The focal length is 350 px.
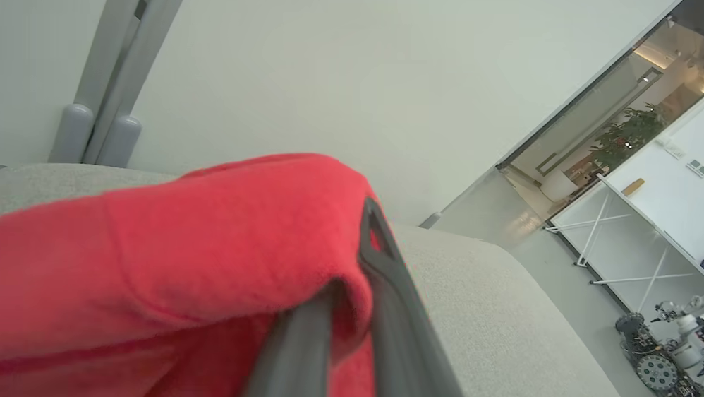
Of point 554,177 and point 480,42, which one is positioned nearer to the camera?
point 480,42

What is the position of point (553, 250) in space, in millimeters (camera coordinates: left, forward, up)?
(-1894, 3347, -484)

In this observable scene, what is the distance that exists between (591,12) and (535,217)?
11.284ft

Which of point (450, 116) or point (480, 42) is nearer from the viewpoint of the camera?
point (480, 42)

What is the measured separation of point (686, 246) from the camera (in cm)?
281.1

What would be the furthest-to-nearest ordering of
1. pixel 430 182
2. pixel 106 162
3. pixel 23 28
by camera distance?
pixel 430 182 > pixel 106 162 > pixel 23 28

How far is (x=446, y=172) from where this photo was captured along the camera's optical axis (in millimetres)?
1037

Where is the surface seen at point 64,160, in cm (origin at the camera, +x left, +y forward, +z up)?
(47.5, 54.1, 6.3)

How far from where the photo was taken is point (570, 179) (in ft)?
13.323

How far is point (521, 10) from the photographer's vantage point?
0.683 m

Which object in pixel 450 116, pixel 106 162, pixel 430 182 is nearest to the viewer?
pixel 106 162

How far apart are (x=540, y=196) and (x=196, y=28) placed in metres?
4.383

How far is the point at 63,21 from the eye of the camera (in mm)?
413

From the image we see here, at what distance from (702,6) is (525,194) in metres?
2.517

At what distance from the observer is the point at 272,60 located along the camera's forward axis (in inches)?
22.32

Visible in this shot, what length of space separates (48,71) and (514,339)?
0.819m

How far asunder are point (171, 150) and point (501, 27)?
0.697m

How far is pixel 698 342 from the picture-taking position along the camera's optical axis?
2.221 m

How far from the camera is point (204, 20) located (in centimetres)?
48.1

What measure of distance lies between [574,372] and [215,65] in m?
0.833

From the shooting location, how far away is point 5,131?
0.482m

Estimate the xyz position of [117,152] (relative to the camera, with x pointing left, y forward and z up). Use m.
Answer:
(0.405, 0.574, 0.079)

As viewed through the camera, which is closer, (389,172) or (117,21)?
(117,21)
